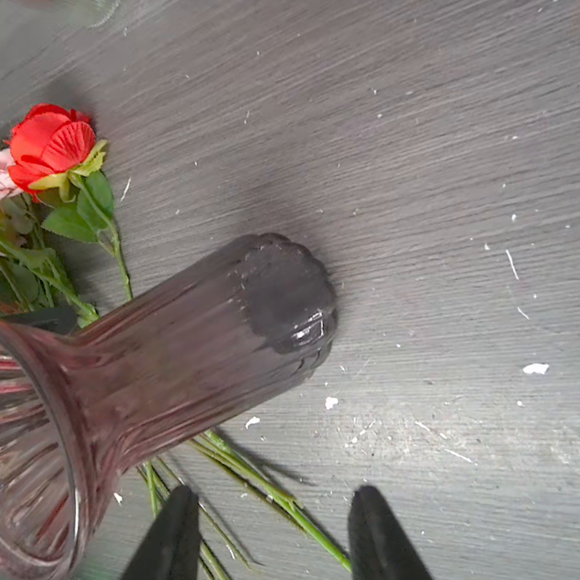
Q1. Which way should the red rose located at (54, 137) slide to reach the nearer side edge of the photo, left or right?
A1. Left

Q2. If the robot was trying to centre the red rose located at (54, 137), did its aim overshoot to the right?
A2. Yes

